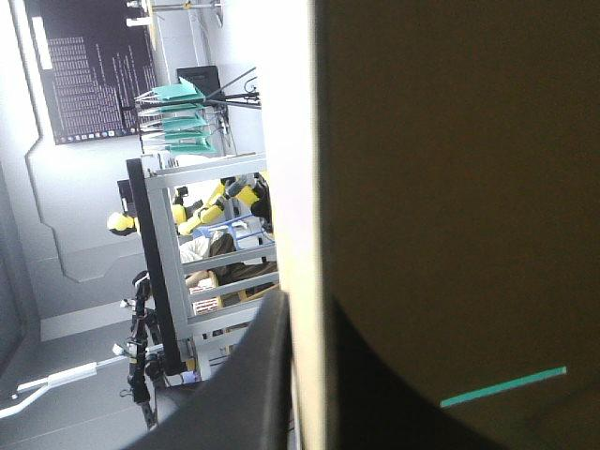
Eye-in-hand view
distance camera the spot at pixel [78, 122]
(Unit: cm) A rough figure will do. Estimated at 423cm.
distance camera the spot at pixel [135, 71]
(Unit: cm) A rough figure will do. Estimated at 424cm.
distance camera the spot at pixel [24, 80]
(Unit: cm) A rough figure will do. Estimated at 403cm.
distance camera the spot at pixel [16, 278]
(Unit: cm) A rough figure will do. Estimated at 437cm.
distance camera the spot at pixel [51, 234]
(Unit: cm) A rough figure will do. Estimated at 441cm.
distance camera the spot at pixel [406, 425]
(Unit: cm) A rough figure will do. Estimated at 6cm.
